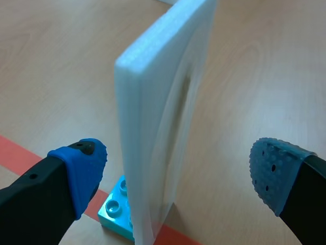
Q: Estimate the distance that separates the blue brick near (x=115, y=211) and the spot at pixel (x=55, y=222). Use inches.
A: Around 2.5 inches, point to point.
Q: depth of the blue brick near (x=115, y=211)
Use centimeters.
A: 15.1 centimeters, roughly.
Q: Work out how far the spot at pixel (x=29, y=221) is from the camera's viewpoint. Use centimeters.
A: Somewhere near 7.7 centimeters.
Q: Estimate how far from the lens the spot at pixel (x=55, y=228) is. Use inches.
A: 3.6 inches, roughly.
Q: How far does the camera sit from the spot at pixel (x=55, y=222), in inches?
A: That's 3.6 inches.
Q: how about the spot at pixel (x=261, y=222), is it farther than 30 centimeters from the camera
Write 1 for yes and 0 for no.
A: 0
